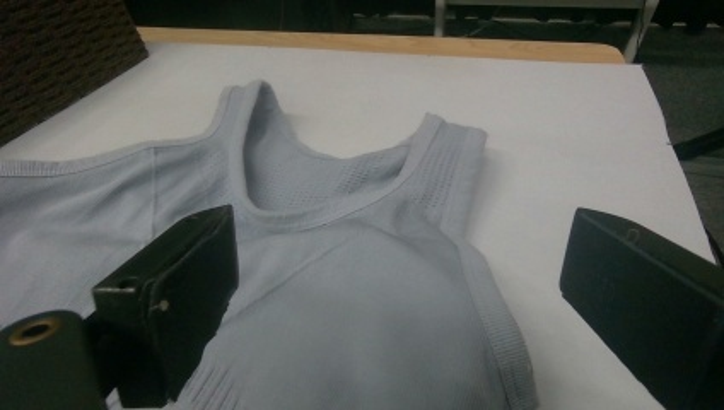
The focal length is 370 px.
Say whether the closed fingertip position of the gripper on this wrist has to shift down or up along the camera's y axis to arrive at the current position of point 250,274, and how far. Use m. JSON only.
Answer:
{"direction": "down", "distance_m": 0.032}

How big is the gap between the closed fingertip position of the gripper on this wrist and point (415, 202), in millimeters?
132

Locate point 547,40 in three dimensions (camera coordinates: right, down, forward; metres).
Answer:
(0.865, -0.766, 1.717)

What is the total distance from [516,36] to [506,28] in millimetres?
113

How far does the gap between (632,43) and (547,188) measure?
156.5 centimetres

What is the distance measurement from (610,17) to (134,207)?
215.9 cm

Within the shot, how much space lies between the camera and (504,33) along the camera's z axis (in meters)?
1.80

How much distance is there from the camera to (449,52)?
0.44 metres

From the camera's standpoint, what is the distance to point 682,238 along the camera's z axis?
0.21 m

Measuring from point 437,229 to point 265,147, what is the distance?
0.17 m

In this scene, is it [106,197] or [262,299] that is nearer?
[262,299]

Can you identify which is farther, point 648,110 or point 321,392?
point 648,110

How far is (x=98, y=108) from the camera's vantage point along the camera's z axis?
1.283 feet

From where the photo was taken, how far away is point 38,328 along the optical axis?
0.05 metres

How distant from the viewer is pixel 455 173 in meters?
0.25

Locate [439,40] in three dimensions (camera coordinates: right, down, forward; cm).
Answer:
(10.1, -21.3, 47.8)

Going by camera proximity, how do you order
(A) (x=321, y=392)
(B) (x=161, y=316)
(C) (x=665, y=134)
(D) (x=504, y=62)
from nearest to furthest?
(B) (x=161, y=316) < (A) (x=321, y=392) < (C) (x=665, y=134) < (D) (x=504, y=62)

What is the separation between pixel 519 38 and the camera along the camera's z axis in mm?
1741

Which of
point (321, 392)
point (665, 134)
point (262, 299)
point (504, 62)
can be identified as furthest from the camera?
point (504, 62)

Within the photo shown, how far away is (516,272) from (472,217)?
0.04 m

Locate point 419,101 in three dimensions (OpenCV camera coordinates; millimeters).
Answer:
(53, -94, 338)

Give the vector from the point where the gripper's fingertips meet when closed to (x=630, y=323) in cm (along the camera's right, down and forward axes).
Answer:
(4.4, 1.7, -4.0)

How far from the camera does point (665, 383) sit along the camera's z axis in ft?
0.22

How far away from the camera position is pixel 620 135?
27.6cm

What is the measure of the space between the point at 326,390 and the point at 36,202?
24.6 centimetres

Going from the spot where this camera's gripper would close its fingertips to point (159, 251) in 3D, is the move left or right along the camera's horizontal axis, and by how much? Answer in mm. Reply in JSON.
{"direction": "left", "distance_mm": 45}

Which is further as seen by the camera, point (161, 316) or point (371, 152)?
point (371, 152)
